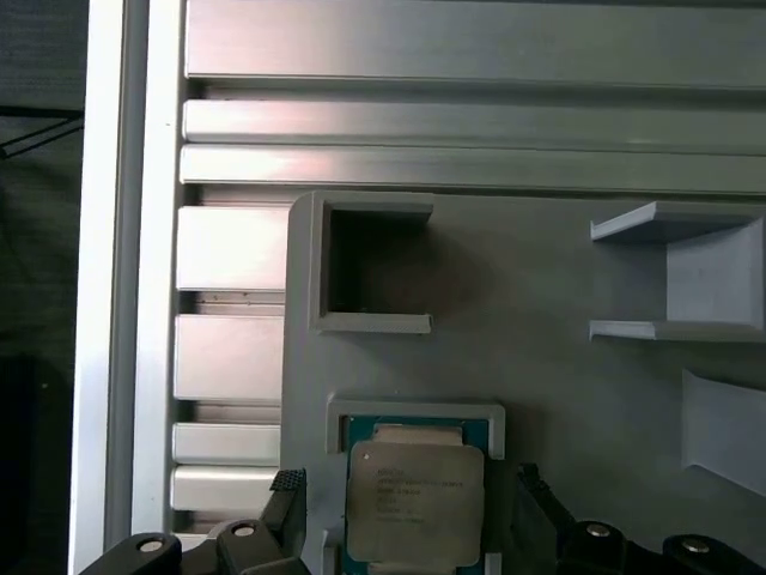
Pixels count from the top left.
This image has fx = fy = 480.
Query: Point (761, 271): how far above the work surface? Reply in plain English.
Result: It's 47 mm up.
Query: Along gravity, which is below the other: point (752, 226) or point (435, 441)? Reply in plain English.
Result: Point (435, 441) is lower.
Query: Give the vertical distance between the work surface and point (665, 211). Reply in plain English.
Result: Its height is 46 mm.
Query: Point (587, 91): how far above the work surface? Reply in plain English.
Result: Its height is 0 mm.
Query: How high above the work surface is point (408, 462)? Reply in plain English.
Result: Its height is 23 mm.
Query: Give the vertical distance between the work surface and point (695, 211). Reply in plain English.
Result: It's 45 mm up.
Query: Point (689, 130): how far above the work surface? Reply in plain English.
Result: Its height is 0 mm.
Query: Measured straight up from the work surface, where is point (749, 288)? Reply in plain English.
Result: Its height is 44 mm.
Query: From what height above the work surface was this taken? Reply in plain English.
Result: It's 174 mm up.
